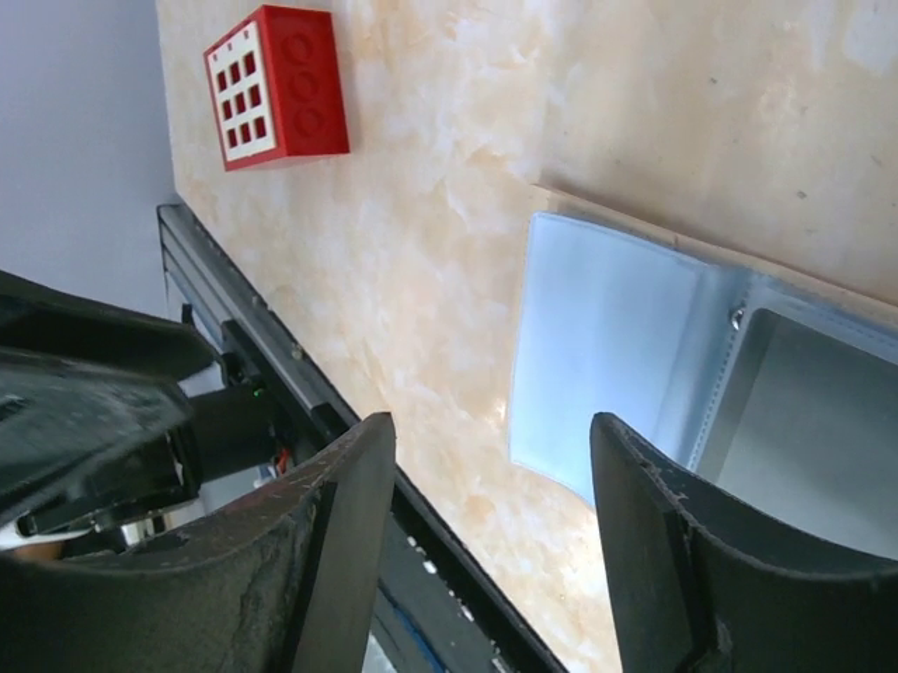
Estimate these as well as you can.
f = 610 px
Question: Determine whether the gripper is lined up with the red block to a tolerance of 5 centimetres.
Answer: no

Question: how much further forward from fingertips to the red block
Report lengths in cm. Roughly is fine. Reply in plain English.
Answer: 18 centimetres from the fingertips.

